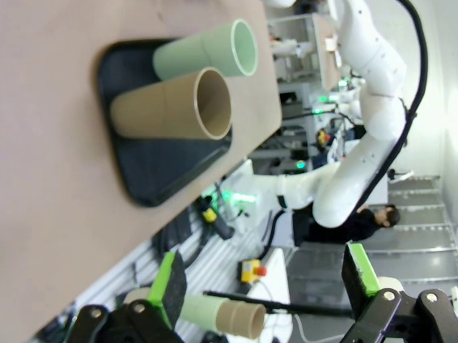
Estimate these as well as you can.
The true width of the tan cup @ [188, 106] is 0.070 meters.
